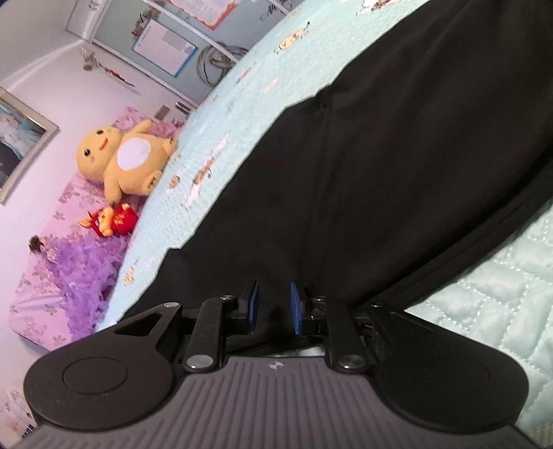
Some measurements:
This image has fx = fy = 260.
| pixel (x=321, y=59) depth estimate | 13.7 inches |
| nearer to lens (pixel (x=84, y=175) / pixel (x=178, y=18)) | Pixel (x=84, y=175) |
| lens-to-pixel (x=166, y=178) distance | 39.7 inches |
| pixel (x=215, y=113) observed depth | 33.0 inches |
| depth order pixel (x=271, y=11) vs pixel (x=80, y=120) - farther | Pixel (x=271, y=11) |
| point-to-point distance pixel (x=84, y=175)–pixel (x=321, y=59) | 58.7 inches |
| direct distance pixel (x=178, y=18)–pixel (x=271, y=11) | 34.2 inches |
